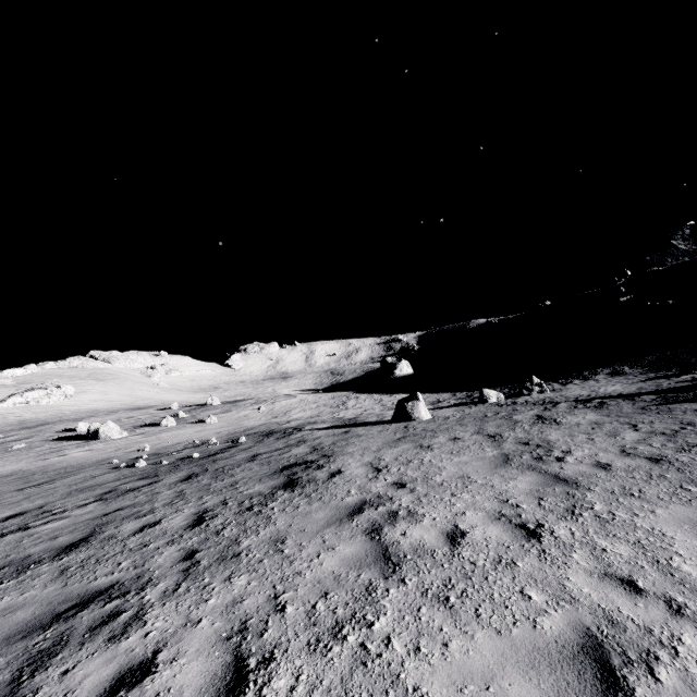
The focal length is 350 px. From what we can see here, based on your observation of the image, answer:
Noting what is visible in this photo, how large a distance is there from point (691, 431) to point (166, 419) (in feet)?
100

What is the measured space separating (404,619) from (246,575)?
227 cm

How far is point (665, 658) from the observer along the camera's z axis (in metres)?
2.91

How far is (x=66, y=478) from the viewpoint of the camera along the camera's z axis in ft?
42.6

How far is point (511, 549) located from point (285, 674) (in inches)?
124

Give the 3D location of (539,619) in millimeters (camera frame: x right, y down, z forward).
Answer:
(1890, 2676, 3445)

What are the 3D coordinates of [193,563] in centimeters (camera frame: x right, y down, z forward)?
(-233, 322, 522)

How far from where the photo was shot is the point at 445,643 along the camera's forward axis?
3271 millimetres

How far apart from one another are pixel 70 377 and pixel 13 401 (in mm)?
27384

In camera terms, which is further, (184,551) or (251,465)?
(251,465)

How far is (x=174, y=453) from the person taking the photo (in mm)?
15570

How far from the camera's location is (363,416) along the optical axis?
73.1 feet

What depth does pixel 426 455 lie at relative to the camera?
942 cm

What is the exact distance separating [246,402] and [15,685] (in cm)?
3903

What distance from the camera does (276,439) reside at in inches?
630

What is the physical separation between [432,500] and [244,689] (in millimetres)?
4295

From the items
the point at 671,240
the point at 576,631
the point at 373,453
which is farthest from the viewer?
the point at 671,240

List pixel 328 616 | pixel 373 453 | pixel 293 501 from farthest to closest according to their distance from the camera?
pixel 373 453
pixel 293 501
pixel 328 616

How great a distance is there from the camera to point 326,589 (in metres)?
4.23

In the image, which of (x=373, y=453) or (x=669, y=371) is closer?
(x=373, y=453)

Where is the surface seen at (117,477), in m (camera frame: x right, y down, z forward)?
(-7.96, 4.44, 11.98)

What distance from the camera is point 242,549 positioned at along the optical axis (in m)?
5.47
